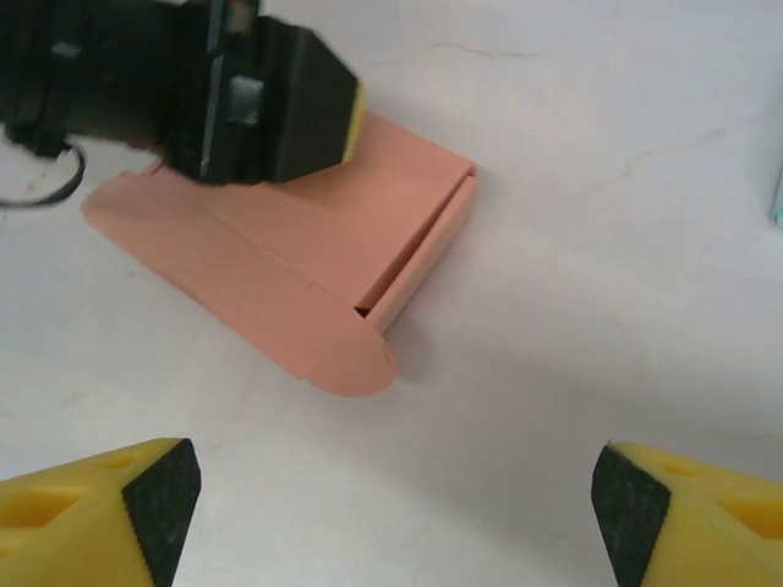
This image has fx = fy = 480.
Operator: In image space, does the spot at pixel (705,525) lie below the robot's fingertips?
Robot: Yes.
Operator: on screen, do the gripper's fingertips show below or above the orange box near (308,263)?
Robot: The gripper's fingertips appear below the orange box near (308,263) in the image.
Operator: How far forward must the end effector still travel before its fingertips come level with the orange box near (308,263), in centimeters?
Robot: The orange box near (308,263): 13.7 centimeters.
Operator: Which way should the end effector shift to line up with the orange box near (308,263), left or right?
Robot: I'd say left.
